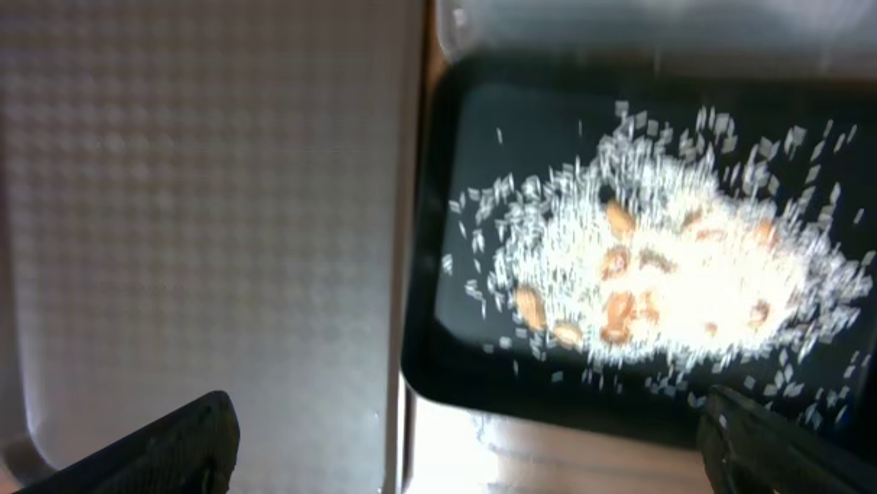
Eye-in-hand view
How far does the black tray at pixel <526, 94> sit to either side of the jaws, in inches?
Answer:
With respect to the gripper tips, the lateral displacement of the black tray at pixel <526, 94> is 1.4 in right.
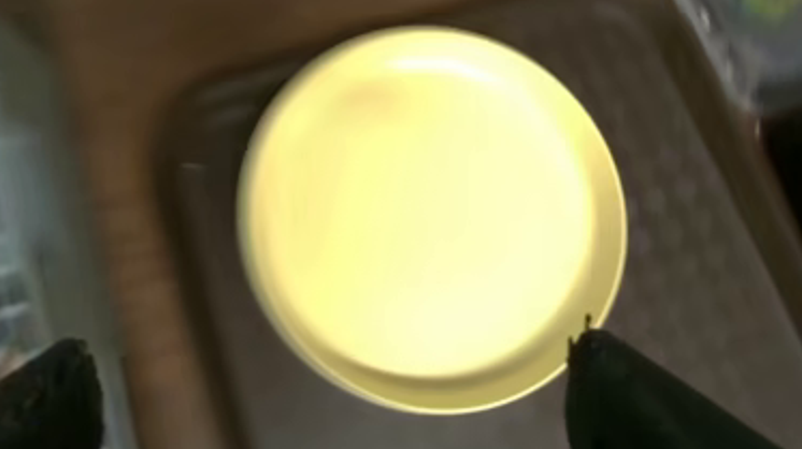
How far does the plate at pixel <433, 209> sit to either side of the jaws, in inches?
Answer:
With respect to the gripper tips, the lateral displacement of the plate at pixel <433, 209> is 2.2 in right.
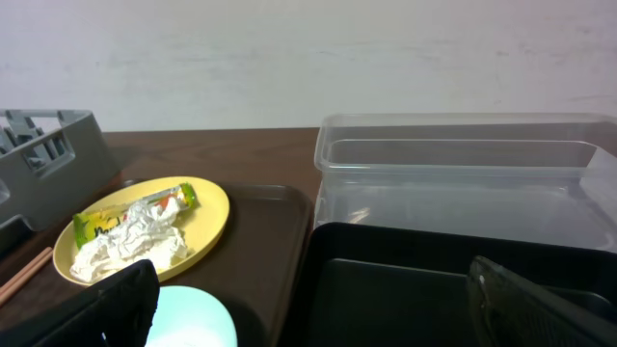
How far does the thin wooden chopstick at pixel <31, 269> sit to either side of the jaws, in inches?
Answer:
With respect to the gripper tips, the lateral displacement of the thin wooden chopstick at pixel <31, 269> is 11.3 in left.
